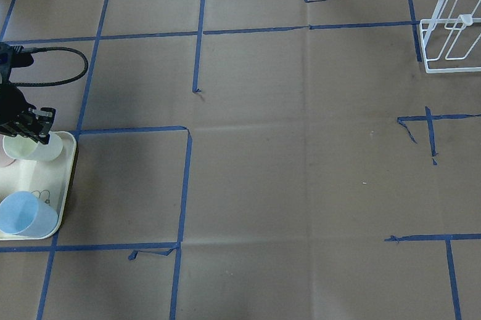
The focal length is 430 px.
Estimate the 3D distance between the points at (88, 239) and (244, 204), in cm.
29.8
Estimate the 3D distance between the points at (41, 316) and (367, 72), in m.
0.769
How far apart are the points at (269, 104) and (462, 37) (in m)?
0.448
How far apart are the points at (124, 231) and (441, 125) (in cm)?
64.9
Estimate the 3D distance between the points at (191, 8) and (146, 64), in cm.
17.7
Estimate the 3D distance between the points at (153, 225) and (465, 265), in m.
0.572
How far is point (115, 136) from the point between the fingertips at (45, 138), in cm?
12.8
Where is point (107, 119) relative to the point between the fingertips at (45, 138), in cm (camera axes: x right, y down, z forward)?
7.6, -3.8, 9.5
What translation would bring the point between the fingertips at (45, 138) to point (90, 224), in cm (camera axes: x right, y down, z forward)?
8.3, 16.4, 0.8
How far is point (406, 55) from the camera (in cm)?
93.9
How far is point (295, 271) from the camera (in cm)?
76.7
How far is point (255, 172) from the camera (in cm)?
84.6
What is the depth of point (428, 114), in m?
0.876
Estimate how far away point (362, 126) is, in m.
0.872
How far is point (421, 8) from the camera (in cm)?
98.7
